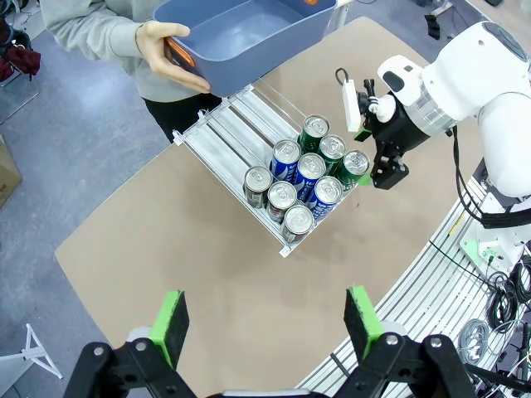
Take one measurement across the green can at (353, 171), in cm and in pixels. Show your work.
Physical span: about 4.8 cm
Opposite edges: (341, 161), (361, 178)
Span in the image = sqrt((361 - 341)^2 + (178 - 161)^2) = 26 px
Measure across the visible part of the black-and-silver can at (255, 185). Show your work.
Physical span: about 4.3 cm
Opposite edges: (244, 183), (267, 189)
Span in the image = sqrt((267 - 244)^2 + (189 - 183)^2) = 24 px
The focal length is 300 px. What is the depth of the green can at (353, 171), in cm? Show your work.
Depth = focal length * physical span / span in the image = 300 * 4.8 / 26 = 55.4 cm
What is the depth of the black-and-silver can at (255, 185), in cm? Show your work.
Depth = focal length * physical span / span in the image = 300 * 4.3 / 24 = 53.8 cm
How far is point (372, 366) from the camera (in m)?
0.084
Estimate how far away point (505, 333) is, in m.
0.591
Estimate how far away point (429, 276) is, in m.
0.618
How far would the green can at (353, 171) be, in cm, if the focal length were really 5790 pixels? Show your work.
Depth = focal length * physical span / span in the image = 5790 * 4.8 / 26 = 1068.9 cm
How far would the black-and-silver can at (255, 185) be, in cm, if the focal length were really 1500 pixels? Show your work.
Depth = focal length * physical span / span in the image = 1500 * 4.3 / 24 = 268.8 cm
